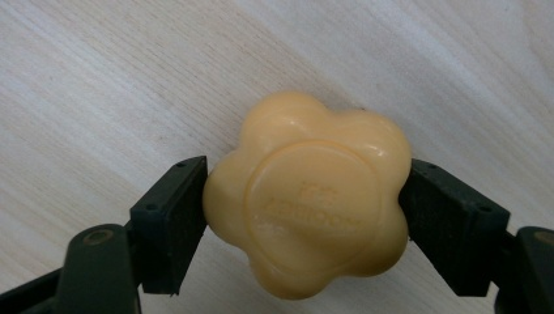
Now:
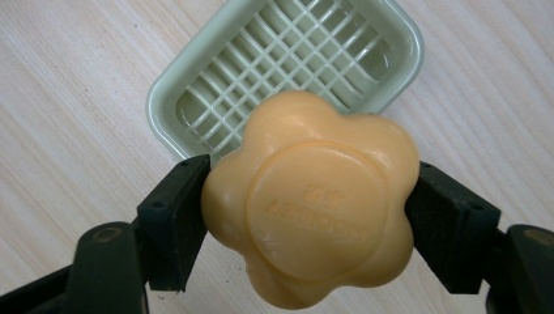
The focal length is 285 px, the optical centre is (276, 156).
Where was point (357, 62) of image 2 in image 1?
out of view
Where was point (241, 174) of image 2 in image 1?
moved
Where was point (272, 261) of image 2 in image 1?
moved
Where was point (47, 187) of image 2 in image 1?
out of view
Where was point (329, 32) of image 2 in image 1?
out of view
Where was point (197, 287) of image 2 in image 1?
out of view
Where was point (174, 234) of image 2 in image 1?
on the gripper
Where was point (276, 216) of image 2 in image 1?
moved
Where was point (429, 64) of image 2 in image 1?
out of view
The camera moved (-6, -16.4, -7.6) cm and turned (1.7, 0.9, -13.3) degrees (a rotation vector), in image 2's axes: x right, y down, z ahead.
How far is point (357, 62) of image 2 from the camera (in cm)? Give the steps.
Same point in image 1: out of view, so can't triangulate
Depth by eye: about 14.9 cm
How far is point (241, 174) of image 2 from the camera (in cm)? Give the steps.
Same point in image 1: it moved, so can't triangulate
Depth by eye: about 7.5 cm
